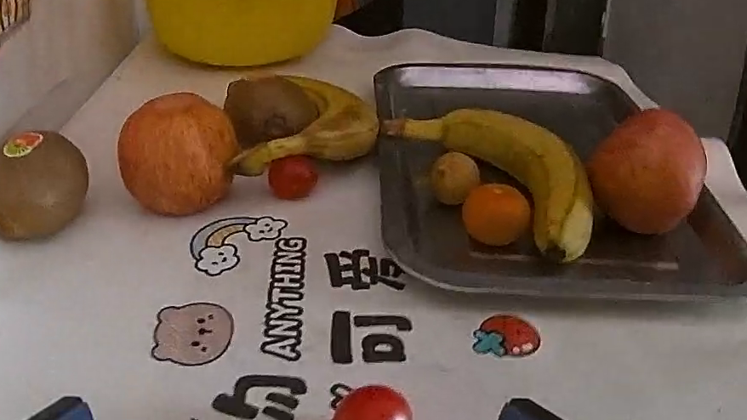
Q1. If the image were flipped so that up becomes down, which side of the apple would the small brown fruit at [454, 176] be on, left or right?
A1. Right

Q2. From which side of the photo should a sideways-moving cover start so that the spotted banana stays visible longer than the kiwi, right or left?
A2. Left

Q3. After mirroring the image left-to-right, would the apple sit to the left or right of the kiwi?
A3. Left

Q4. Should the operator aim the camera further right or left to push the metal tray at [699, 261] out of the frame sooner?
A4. Left

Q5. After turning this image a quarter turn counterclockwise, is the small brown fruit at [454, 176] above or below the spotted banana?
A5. Above

